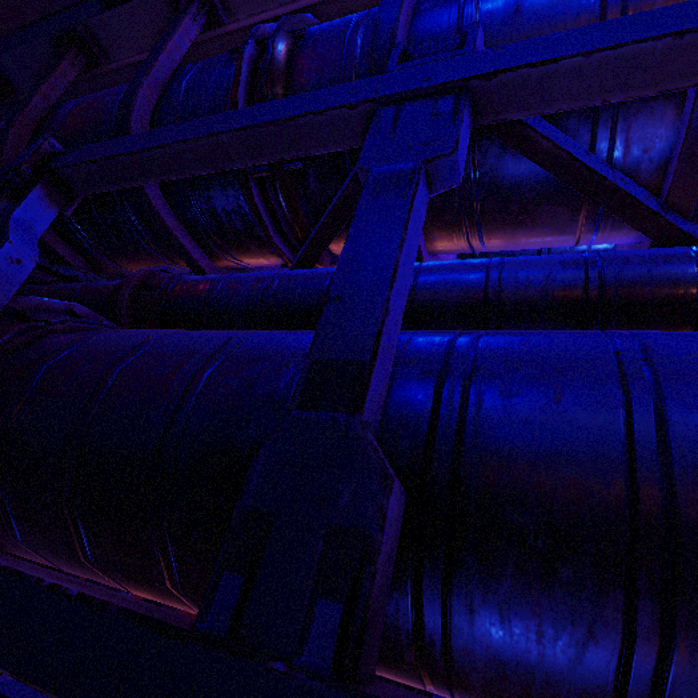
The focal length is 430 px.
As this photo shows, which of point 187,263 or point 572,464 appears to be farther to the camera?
point 187,263

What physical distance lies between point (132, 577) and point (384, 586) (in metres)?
1.29

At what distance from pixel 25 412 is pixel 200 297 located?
1.49m

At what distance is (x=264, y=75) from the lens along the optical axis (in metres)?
2.92

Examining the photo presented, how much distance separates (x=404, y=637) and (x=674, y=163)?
251cm

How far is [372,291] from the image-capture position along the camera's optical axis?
3.97 ft

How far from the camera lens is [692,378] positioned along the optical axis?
1121 mm

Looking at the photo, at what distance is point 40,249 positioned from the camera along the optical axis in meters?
4.52

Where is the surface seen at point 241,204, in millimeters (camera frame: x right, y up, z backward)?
(-815, 1089, -3344)

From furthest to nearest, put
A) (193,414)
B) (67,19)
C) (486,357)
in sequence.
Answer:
(67,19)
(193,414)
(486,357)

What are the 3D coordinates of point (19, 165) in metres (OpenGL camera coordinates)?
(-1.98, 1.09, -2.67)

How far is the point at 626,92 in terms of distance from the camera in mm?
1618

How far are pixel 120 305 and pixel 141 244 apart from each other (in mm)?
884

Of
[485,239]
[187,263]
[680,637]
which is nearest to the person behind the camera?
[680,637]

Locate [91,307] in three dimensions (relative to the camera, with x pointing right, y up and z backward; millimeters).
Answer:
(-2169, 340, -3653)

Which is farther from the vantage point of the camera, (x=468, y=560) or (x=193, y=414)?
(x=193, y=414)

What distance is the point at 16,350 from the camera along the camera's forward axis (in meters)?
2.31

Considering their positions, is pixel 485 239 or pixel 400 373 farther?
pixel 485 239

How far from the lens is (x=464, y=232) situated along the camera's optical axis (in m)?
3.04

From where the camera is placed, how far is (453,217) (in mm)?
2921

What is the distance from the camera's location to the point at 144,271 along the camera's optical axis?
353cm

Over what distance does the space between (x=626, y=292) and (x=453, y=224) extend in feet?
4.03

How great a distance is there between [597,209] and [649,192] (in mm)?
327
